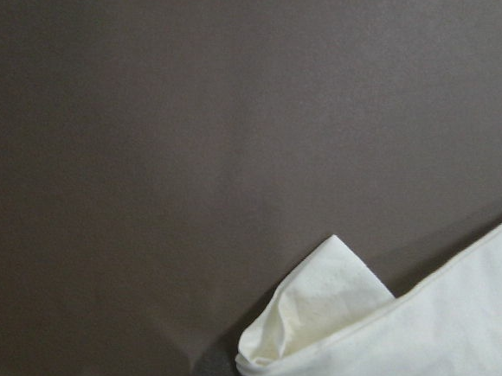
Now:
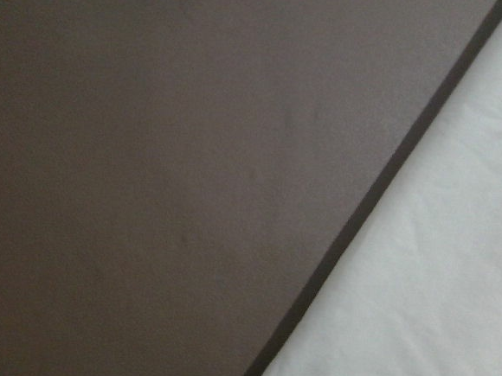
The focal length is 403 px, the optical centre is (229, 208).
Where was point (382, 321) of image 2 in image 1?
out of view
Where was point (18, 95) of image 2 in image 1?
out of view
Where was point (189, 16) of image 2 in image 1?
out of view
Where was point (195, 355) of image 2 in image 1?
out of view
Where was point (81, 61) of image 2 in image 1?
out of view
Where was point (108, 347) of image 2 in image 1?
out of view
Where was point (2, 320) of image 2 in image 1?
out of view
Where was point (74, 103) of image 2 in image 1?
out of view
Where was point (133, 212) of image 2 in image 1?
out of view
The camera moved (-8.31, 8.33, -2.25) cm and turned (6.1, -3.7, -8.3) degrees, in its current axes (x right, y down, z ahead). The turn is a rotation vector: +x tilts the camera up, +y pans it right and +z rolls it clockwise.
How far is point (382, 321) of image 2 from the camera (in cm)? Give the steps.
Match in image 1: out of view, so can't triangulate
Depth by eye ≈ 17.2 cm
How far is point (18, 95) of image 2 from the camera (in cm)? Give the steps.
Match in image 1: out of view, so can't triangulate
Depth by eye ≈ 15.3 cm
